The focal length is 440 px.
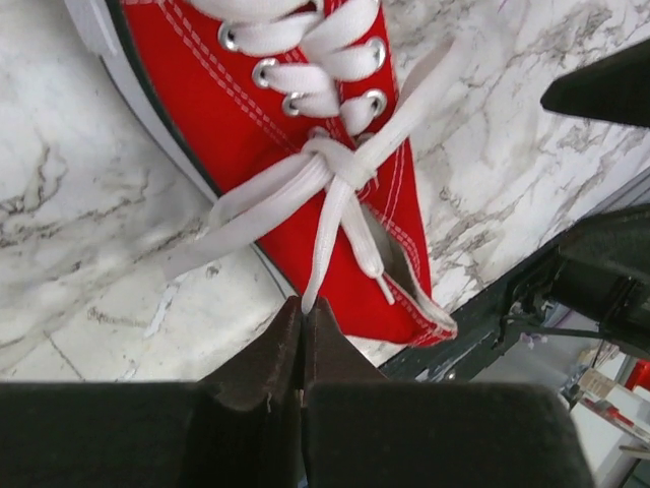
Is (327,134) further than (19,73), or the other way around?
(327,134)

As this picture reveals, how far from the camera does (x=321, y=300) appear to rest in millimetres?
138

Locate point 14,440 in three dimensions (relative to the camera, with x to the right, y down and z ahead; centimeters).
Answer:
(-2.2, 1.4, 3.1)

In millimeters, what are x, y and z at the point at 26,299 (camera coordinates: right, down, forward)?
(-103, 19, 152)

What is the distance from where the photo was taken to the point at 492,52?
25.9 cm

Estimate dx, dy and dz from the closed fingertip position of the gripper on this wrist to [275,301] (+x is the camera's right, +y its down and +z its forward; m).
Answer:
(-0.020, 0.009, 0.081)

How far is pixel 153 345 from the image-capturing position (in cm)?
19.3

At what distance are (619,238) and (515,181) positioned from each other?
22.9cm

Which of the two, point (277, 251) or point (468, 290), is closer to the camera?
point (277, 251)

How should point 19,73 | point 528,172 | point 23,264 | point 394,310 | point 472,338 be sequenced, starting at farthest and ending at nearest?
1. point 472,338
2. point 528,172
3. point 394,310
4. point 23,264
5. point 19,73

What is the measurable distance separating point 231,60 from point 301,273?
0.285 feet

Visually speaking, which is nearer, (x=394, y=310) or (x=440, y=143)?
(x=394, y=310)

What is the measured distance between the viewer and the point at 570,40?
309 millimetres

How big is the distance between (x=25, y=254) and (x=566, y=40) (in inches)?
13.63

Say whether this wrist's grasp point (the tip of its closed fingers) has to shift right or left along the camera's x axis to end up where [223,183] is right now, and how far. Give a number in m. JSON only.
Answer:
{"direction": "left", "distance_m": 0.028}

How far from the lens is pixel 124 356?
186 millimetres

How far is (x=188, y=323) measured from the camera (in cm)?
20.1

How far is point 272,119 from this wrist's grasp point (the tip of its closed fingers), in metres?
0.064

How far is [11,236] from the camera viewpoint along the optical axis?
0.141 m

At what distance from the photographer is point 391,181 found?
16.4 centimetres

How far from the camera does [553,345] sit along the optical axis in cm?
62.5

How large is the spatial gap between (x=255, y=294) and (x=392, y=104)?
0.116 metres

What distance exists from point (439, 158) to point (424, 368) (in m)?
0.201

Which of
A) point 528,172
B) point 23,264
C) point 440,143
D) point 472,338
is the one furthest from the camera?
point 472,338

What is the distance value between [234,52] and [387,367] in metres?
0.272

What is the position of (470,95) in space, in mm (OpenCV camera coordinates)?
(87, -89, 263)

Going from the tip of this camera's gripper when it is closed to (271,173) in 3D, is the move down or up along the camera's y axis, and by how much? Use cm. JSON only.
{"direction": "up", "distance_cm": 4.4}
